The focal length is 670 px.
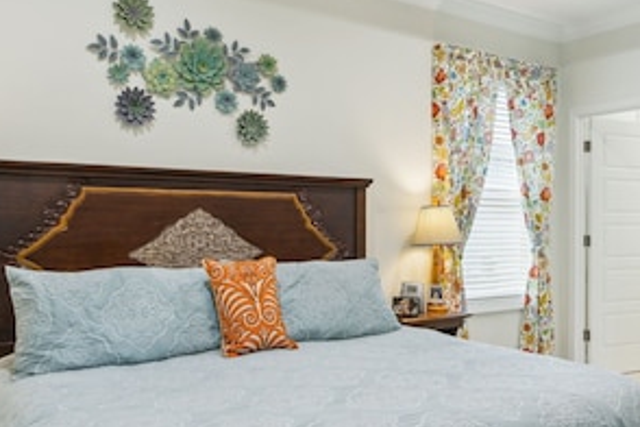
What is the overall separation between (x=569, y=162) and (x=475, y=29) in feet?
4.14

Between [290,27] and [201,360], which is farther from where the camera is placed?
[290,27]

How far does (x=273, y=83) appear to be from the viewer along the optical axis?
3.86 metres

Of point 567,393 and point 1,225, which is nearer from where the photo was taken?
point 567,393

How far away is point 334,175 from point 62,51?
1515 millimetres

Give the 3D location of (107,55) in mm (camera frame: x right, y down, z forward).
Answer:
(-979, -747, 3455)

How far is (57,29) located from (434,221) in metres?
2.21

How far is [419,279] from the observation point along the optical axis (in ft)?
14.2

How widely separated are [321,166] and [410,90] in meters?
0.84

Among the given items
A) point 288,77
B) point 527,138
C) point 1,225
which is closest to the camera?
point 1,225

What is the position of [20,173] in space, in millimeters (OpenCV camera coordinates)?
(-1284, -169, 3232)

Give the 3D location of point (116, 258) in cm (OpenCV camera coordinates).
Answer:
(-93, 22, 337)

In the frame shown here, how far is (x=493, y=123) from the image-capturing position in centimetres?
467

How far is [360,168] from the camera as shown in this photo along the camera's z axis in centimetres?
413

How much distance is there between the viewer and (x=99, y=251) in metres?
3.34

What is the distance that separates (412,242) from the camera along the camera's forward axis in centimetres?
423

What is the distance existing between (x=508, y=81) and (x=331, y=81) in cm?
146

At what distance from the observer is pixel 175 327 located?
9.27ft

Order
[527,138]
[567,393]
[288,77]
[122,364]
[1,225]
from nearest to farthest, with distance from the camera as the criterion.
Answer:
[567,393] → [122,364] → [1,225] → [288,77] → [527,138]

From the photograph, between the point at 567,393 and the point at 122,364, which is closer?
the point at 567,393

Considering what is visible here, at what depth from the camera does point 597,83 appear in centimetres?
471

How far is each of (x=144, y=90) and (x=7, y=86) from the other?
576 millimetres

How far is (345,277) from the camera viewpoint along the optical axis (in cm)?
333
